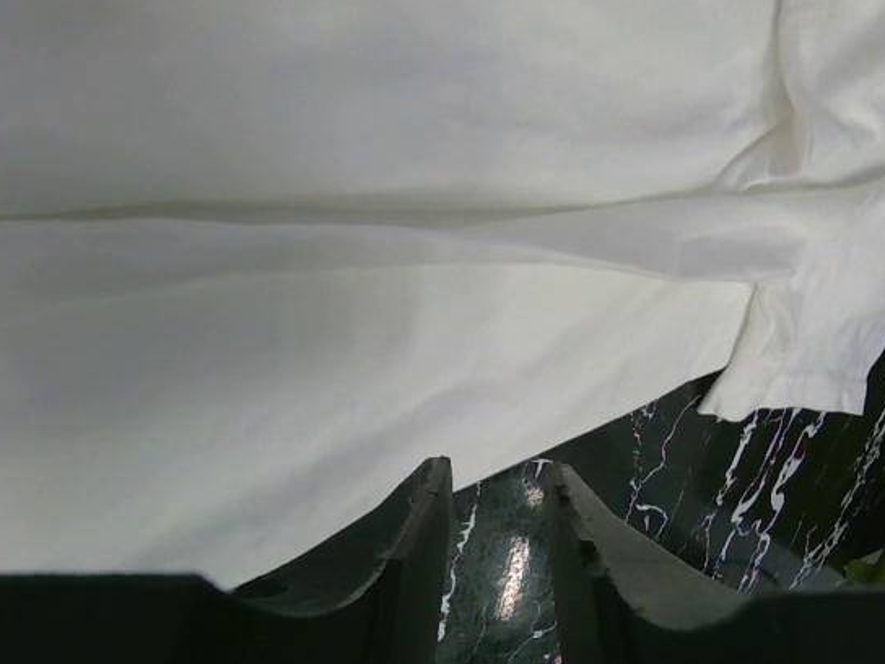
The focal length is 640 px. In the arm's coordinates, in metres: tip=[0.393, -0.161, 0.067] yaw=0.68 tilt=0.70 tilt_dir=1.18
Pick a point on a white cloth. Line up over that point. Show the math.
White cloth: at (313, 243)
Going straight down, the gripper lands at: (400, 388)
Gap right in the picture ~ -0.019 m
Gap up in the picture ~ 0.046 m
Picture right, in the arm's axes = (cos(yaw), sin(yaw)) = (cos(0.68), sin(0.68)) = (0.778, 0.629)
Picture up, in the arm's axes = (-sin(yaw), cos(yaw)) = (-0.629, 0.778)
Move = gap right * picture right + gap up * picture up = -0.019 * (0.778, 0.629) + 0.046 * (-0.629, 0.778) = (-0.044, 0.024) m
Target = tip + move = (0.393, -0.161) + (-0.044, 0.024) = (0.349, -0.137) m
Length of the move = sqrt((-0.044)**2 + 0.024**2) = 0.050 m
Already lined up (within 0.02 m)? 0.050 >= 0.02, so no
